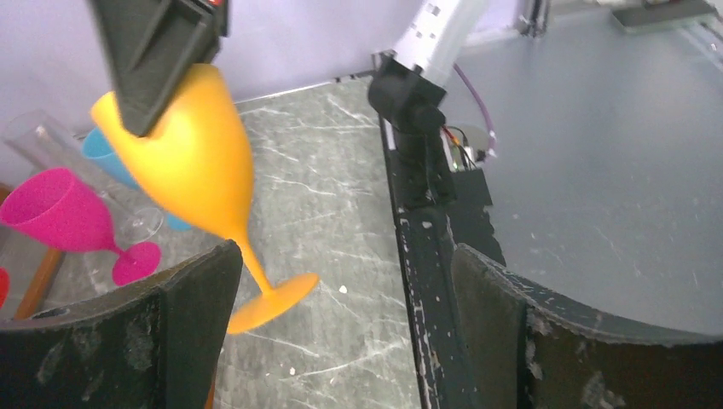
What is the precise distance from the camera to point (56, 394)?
61 mm

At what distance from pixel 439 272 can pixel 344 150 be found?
0.257 meters

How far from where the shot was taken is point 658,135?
48.8 centimetres

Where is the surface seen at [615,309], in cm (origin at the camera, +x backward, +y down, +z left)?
(-37.0, 10.4, -25.9)

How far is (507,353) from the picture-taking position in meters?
0.093

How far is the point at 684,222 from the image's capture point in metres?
0.410

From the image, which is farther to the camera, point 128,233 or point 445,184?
point 128,233

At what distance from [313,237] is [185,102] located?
0.993 feet

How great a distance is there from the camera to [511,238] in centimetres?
43.9

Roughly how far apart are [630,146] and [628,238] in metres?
0.149

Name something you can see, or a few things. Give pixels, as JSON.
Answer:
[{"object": "orange glass", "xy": [192, 170]}]

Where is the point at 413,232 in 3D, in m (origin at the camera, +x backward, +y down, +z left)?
(-0.472, 0.032, -0.068)

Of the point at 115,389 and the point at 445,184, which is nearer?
the point at 115,389

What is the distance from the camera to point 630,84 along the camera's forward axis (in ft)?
1.811

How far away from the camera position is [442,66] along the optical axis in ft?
1.364

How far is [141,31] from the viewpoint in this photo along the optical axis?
202mm

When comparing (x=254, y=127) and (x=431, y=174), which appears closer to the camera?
(x=431, y=174)

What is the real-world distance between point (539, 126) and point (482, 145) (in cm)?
8.8
